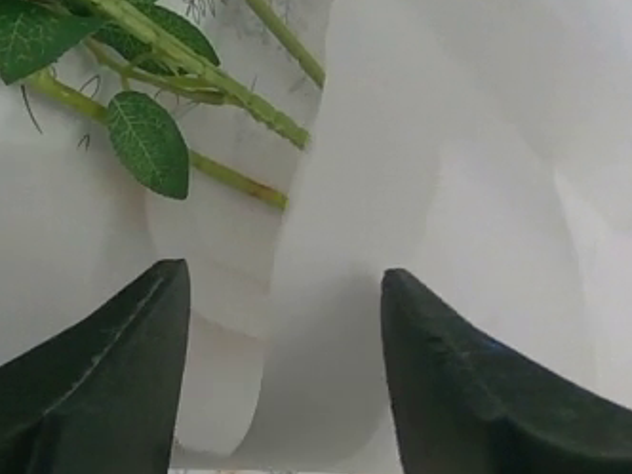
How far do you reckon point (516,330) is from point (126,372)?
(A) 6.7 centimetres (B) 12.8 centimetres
(B) 12.8 centimetres
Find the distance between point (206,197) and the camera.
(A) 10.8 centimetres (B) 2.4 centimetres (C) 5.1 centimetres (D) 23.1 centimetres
(D) 23.1 centimetres
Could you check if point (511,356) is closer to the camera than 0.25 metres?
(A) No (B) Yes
(B) Yes
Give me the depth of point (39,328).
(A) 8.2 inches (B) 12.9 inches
(A) 8.2 inches
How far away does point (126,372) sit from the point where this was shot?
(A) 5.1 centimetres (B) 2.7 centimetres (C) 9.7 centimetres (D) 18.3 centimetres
(C) 9.7 centimetres
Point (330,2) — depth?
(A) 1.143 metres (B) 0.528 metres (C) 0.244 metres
(C) 0.244 metres
